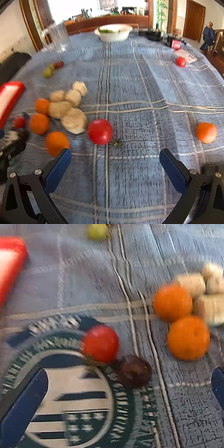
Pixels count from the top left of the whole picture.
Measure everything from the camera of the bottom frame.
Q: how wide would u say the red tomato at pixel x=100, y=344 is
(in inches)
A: about 1.2 in
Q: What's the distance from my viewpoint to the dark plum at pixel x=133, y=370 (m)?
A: about 0.138 m
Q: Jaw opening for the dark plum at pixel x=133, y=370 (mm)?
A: about 26 mm
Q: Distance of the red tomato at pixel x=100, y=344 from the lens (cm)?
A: about 14.3 cm
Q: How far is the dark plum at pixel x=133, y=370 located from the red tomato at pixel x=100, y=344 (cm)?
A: about 3.1 cm
